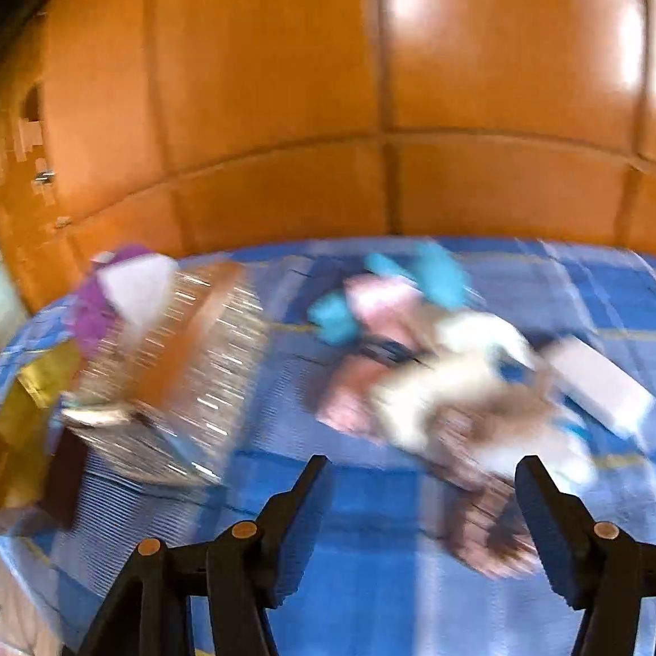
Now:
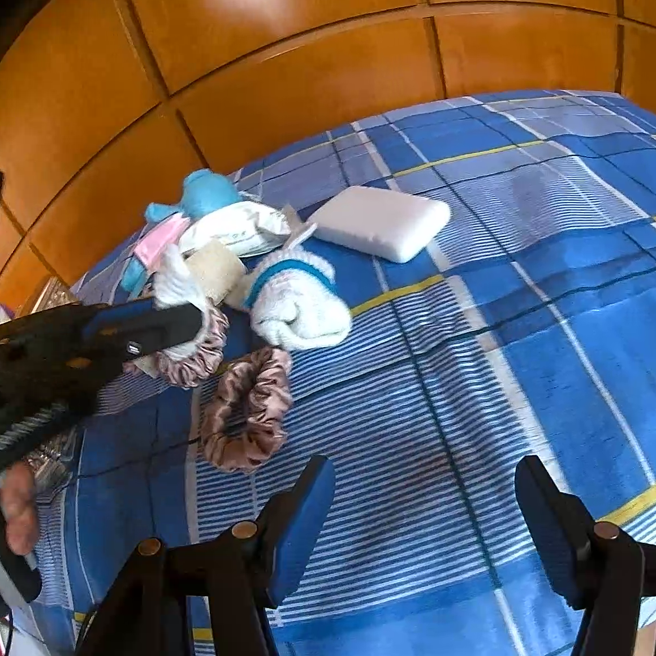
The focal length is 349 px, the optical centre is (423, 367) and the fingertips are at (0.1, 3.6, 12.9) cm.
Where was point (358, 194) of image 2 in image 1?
[586, 355]
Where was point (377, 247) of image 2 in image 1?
[599, 413]
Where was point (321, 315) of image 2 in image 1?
[574, 468]
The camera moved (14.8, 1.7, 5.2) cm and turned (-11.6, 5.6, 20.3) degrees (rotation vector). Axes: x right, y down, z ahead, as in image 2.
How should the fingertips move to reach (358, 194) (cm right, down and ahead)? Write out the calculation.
Match in image 1: (586, 355)
Lens distortion: too large to triangulate
Depth by eye ~ 24.5 cm
Right of the camera ~ -5.0 cm
Down from the camera ~ -13.5 cm
From the fingertips = (right, down, depth) - fingertips = (-5.0, -13.5, 24.5) - (0.1, 3.6, 12.9) = (-5.1, -17.1, 11.6) cm
If I closed now, would that point be between the fingertips? no
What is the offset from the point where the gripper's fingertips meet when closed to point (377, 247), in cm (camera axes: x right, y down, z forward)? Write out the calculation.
Match in image 1: (599, 413)
Lens distortion: too large to triangulate
Depth by eye ~ 21.4 cm
Right of the camera ~ -3.0 cm
Down from the camera ~ -7.7 cm
From the fingertips = (right, down, depth) - fingertips = (-3.0, -7.7, 21.4) - (0.1, 3.6, 12.9) = (-3.1, -11.3, 8.5) cm
If I closed now, would that point be between the fingertips? no
